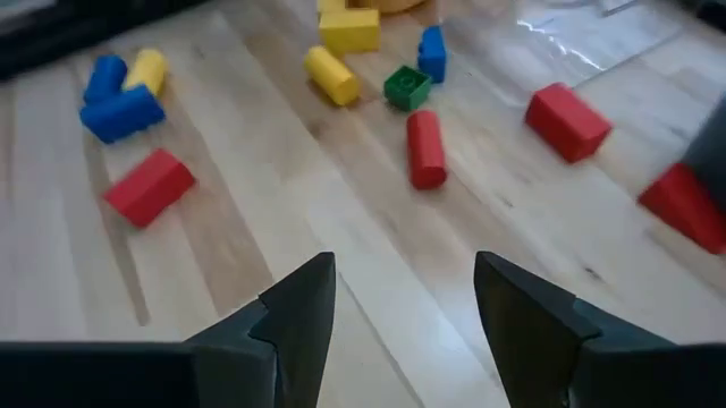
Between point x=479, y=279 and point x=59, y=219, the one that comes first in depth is point x=479, y=279.
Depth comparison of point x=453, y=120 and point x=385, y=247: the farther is point x=453, y=120.
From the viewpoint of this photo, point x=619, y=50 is 36.5cm away.
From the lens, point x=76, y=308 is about 27.8cm away.
